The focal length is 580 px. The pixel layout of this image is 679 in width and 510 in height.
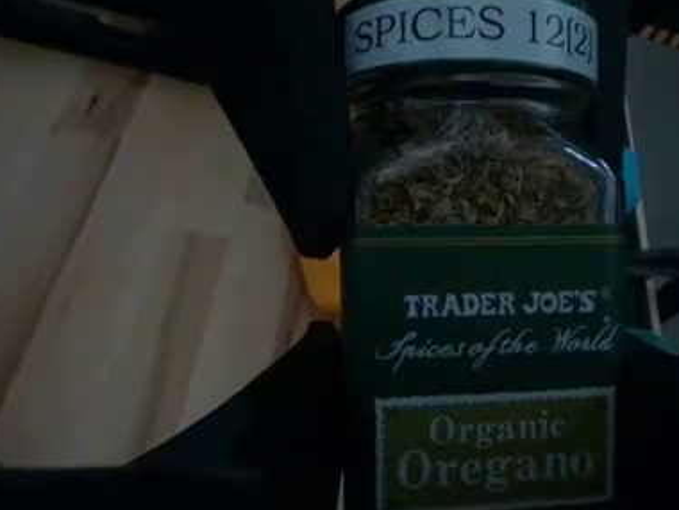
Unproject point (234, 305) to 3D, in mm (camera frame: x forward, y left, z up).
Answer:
(393, 66, -33)

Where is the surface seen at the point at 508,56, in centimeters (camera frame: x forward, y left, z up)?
(8.1, -2.4, 2.9)

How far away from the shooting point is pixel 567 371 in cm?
8.1

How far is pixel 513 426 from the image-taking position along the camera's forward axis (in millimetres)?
81

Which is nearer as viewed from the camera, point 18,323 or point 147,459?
point 147,459

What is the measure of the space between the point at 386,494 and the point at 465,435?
0.01 meters

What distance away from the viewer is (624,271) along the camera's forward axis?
0.08 metres

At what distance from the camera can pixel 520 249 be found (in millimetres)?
81

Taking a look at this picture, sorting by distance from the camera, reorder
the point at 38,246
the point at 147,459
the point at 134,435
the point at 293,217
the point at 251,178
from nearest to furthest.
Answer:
the point at 147,459, the point at 293,217, the point at 134,435, the point at 38,246, the point at 251,178

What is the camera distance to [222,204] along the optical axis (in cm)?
42.9

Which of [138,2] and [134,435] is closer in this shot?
[134,435]

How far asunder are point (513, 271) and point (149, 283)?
0.34 m

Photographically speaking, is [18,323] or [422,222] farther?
[18,323]

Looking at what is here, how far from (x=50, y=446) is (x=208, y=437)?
1.042ft

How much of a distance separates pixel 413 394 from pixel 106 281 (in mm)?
344

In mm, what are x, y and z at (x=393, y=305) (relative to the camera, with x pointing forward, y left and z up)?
(83, -8, -7)

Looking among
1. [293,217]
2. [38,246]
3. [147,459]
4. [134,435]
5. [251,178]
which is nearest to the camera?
[147,459]

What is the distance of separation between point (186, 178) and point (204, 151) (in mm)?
27

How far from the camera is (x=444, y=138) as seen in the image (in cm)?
8.4

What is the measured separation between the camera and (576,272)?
8.1cm

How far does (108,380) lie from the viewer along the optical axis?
0.36 m

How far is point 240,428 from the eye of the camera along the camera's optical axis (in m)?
0.07

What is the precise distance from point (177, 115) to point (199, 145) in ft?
0.11
